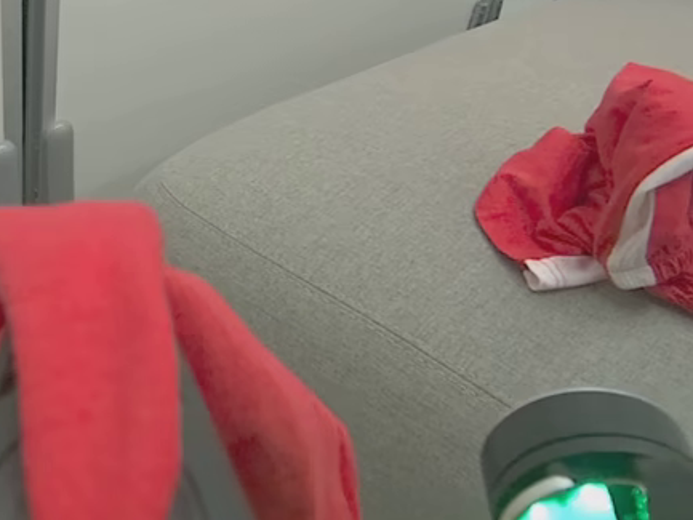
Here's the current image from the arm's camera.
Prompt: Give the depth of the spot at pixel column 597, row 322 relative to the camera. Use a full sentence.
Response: Measured from the camera, the spot at pixel column 597, row 322 is 50.5 centimetres away.

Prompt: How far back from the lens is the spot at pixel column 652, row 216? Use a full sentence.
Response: The spot at pixel column 652, row 216 sits 46.8 centimetres from the camera.

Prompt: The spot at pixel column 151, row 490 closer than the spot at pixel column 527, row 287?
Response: Yep.

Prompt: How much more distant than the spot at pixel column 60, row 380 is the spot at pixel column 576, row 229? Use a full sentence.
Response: Compared with the spot at pixel column 60, row 380, the spot at pixel column 576, row 229 is farther from the lens by 46.9 centimetres.

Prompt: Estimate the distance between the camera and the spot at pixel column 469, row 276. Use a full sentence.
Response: Relative to the camera, the spot at pixel column 469, row 276 sits at a depth of 52.4 centimetres.

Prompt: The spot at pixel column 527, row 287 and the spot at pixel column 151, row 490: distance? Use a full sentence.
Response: Going straight from the spot at pixel column 527, row 287 to the spot at pixel column 151, row 490 covers 46.8 centimetres.

